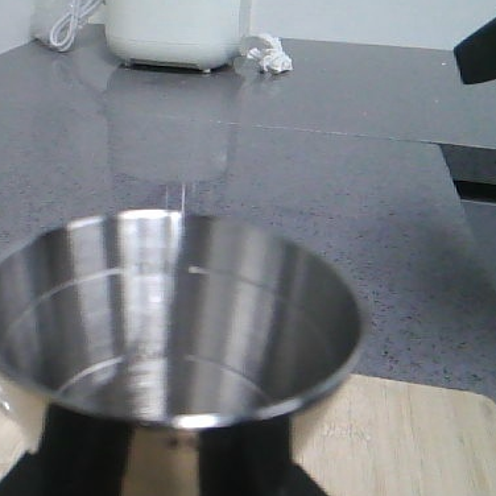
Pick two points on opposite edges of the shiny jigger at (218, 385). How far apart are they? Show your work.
True span: about 4.2 cm
Edges: (36, 455), (363, 331)
Apparent span = sqrt((363 - 36)^2 + (455 - 331)^2) = 350 px
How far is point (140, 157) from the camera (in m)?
0.646
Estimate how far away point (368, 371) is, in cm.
35.6
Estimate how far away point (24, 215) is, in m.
0.517
